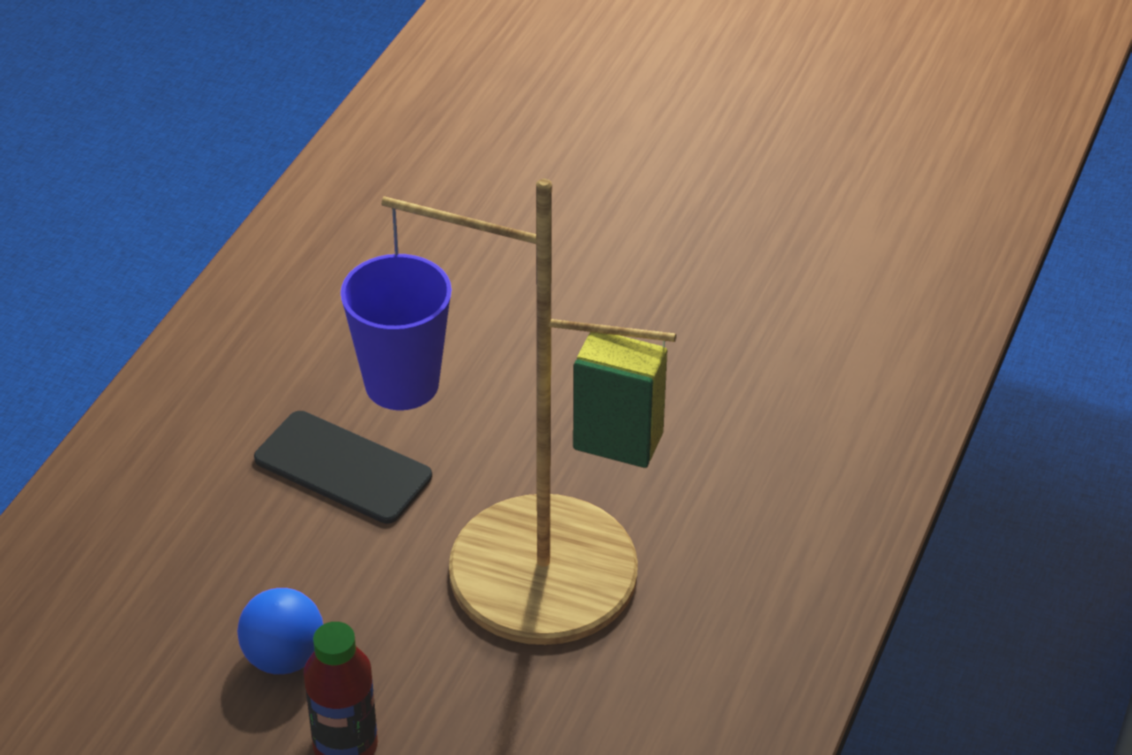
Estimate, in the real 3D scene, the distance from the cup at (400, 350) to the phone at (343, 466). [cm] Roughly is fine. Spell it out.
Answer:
Thirty-three centimetres
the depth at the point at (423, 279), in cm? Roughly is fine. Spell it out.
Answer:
One hundred fifty-nine centimetres
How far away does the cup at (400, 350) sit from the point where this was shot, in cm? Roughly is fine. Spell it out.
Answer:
One hundred fifty-four centimetres
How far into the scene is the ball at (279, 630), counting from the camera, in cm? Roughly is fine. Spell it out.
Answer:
One hundred sixty-six centimetres
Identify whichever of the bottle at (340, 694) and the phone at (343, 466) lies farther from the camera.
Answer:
The phone
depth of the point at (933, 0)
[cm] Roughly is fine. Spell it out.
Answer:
Two hundred thirty-six centimetres
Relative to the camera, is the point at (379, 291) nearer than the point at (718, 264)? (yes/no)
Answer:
Yes
